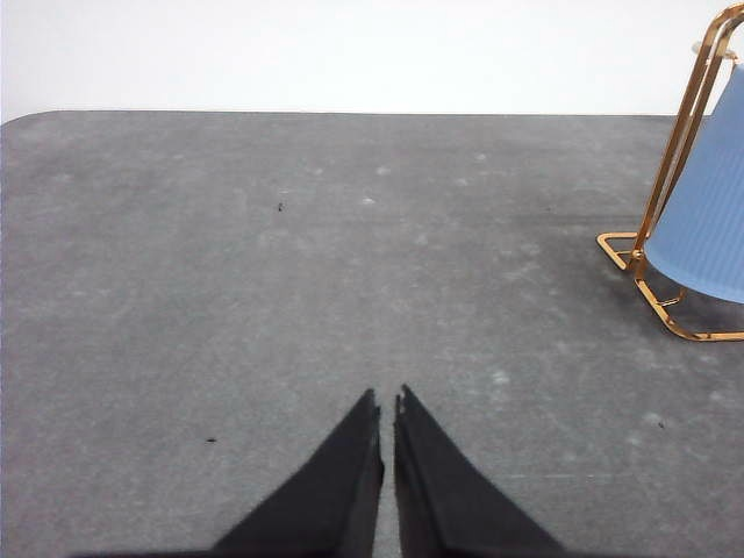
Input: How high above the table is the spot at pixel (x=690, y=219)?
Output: 0.075m
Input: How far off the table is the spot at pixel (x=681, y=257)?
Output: 0.055m
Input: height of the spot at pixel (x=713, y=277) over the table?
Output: 0.052m
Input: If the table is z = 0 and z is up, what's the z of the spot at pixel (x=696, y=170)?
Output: 0.099m
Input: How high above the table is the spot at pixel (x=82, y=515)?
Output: 0.000m
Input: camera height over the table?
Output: 0.205m
